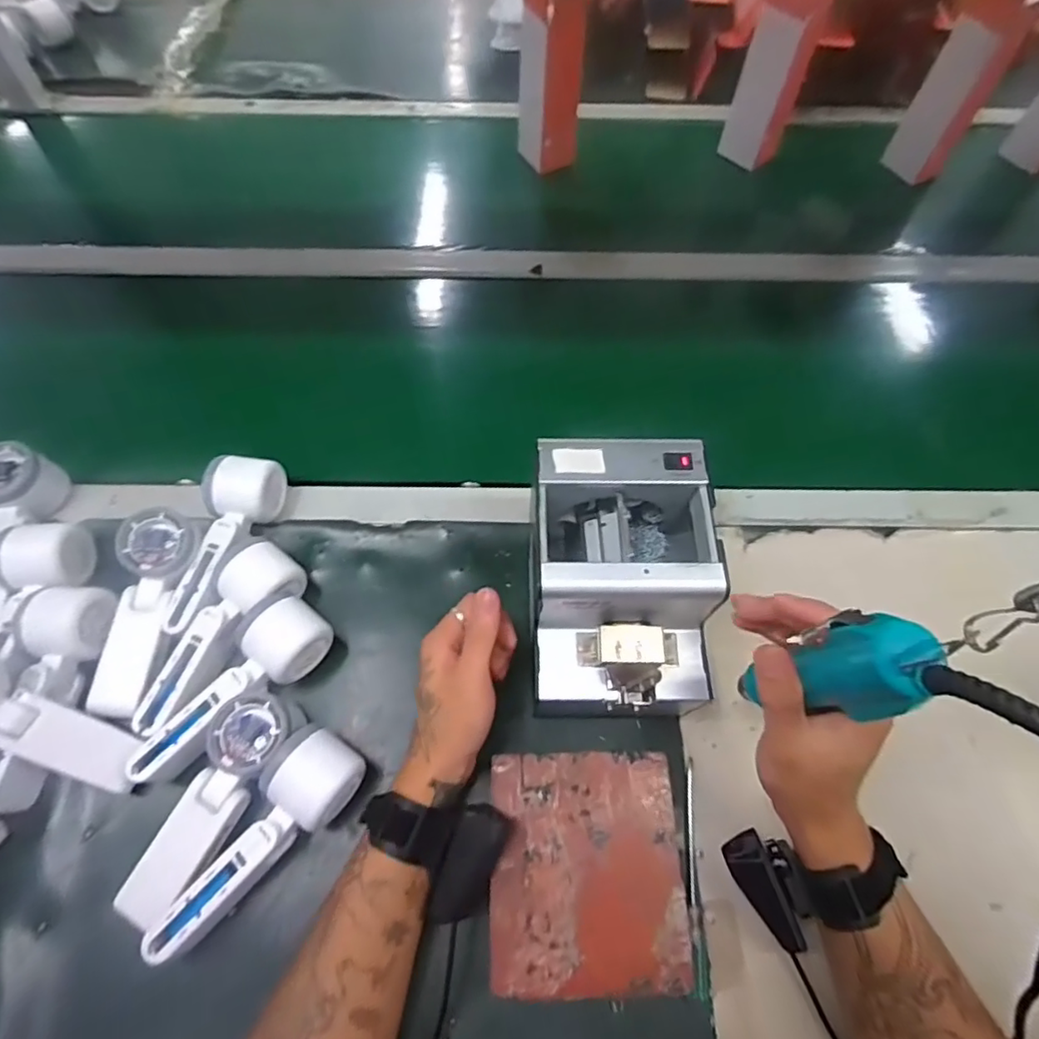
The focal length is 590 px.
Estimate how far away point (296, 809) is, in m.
0.393
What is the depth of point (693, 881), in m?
0.436
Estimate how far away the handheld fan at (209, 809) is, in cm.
43.7
